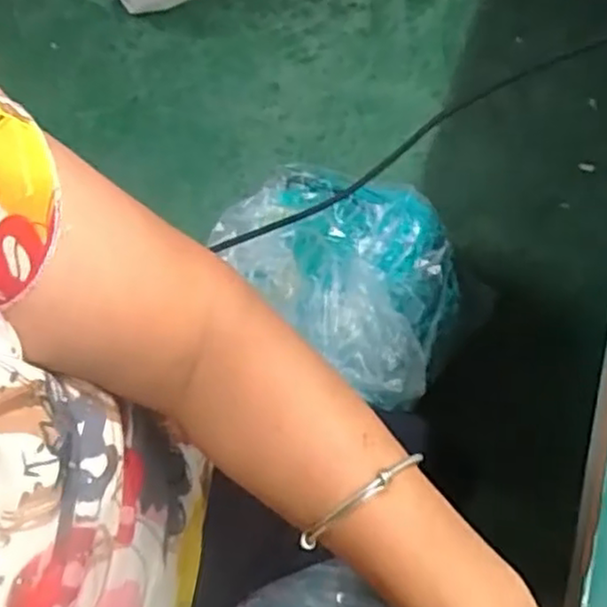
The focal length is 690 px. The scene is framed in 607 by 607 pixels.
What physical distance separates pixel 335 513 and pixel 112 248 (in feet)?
0.500

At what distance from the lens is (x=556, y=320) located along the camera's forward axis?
120.5cm

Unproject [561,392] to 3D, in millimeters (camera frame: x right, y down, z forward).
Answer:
(442, 149, 1190)

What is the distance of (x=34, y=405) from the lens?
0.904 ft

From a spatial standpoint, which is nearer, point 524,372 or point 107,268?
point 107,268

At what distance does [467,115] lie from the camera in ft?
4.968

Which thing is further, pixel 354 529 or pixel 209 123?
pixel 209 123

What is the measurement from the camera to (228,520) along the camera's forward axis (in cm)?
53.9

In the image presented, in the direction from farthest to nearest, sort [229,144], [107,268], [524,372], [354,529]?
[229,144], [524,372], [354,529], [107,268]

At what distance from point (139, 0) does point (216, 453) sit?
1.416 m

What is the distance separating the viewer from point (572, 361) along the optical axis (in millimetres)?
1181

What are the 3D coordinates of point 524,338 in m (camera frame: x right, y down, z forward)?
(0.387, 0.057, 1.209)

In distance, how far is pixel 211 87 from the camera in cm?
137.8

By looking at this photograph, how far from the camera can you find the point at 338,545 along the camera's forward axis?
0.325 m

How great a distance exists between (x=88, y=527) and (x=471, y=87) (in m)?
1.387

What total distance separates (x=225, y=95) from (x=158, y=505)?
3.717ft

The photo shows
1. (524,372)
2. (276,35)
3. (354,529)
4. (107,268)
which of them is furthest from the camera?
(276,35)

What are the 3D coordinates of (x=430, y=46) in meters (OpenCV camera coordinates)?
(0.282, -0.572, 1.479)

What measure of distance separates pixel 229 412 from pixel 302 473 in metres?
0.044

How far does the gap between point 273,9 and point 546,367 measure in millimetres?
980

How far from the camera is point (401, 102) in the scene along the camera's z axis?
1372mm

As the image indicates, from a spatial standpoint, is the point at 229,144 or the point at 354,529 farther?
the point at 229,144

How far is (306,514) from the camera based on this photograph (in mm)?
326
